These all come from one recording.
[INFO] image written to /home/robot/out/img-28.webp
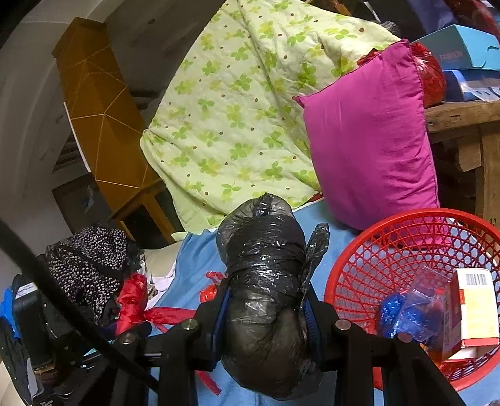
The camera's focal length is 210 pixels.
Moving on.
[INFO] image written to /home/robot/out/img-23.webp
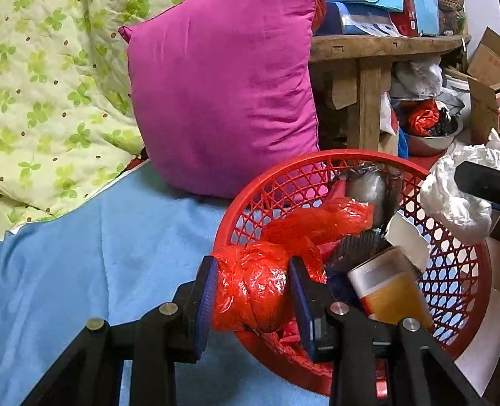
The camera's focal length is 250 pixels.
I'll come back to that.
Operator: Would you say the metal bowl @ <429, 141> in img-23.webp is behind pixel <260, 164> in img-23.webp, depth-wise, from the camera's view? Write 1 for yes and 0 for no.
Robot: 1
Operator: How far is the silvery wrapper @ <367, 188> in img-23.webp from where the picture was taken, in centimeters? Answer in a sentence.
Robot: The camera is 22.0 cm from the silvery wrapper @ <367, 188> in img-23.webp.
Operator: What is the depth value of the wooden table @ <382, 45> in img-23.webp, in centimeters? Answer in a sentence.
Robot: I'd say 37.9 cm.
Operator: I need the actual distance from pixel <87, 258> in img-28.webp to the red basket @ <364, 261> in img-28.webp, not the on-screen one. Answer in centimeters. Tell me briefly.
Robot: ~114.0 cm
